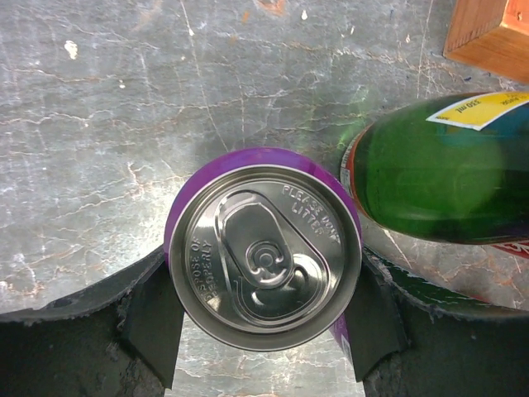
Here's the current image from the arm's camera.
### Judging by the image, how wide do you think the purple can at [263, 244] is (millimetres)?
58 mm

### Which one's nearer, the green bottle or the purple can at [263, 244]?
the purple can

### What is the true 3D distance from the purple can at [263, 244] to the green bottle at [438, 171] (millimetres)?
72 mm

